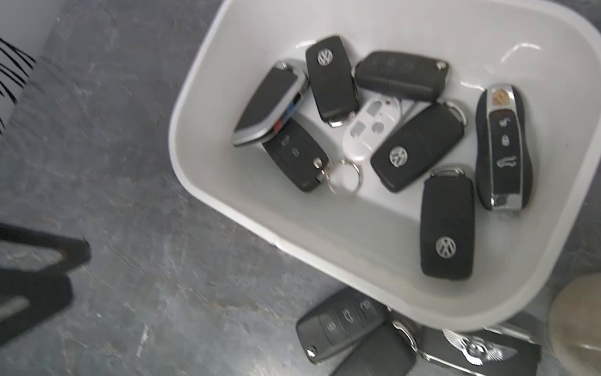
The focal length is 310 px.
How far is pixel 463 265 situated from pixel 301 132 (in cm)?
14.9

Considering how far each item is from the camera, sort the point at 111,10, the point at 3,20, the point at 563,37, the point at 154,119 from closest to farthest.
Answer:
the point at 563,37, the point at 154,119, the point at 111,10, the point at 3,20

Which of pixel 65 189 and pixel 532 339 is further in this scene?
pixel 65 189

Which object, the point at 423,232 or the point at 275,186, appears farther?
the point at 275,186

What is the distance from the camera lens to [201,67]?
0.25 metres

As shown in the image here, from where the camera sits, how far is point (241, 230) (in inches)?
10.92

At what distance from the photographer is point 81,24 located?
1.463ft

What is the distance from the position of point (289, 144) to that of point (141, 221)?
17.3 cm

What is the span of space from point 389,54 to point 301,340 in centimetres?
20.4

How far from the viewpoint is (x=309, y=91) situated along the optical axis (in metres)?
0.27

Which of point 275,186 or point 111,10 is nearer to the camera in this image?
point 275,186

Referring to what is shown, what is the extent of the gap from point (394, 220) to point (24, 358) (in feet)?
1.32

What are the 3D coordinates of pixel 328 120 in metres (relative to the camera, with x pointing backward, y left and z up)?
(-0.250, -0.023, 0.048)

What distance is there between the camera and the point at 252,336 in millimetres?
249

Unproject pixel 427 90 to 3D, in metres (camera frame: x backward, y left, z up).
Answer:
(-0.212, -0.088, 0.062)

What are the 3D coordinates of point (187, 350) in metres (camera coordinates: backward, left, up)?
(-0.272, 0.094, -0.130)

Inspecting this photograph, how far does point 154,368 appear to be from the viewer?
0.928 feet

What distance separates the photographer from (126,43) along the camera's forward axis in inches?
15.80

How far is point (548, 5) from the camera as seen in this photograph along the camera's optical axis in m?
0.15

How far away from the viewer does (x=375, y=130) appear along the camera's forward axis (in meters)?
0.23

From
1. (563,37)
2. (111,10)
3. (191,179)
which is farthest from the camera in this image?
(111,10)

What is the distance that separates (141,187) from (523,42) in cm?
33.8

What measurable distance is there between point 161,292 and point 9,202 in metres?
0.26
